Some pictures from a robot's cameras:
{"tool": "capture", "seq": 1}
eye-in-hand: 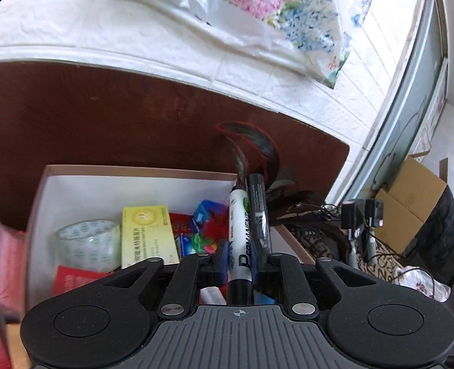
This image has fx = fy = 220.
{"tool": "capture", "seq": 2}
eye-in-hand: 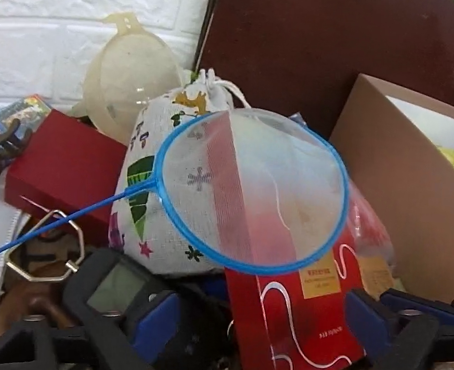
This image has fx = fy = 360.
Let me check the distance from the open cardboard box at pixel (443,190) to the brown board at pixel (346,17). 186 mm
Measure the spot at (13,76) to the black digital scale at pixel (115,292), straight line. 227 mm
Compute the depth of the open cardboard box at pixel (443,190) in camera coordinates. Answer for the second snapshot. 225 mm
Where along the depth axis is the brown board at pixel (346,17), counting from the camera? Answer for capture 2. 302 mm
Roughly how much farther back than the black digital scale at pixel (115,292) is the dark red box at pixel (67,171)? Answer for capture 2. 38 mm
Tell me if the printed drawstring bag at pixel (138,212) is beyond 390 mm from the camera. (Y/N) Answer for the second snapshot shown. N
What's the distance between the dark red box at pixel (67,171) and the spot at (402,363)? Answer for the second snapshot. 215 mm
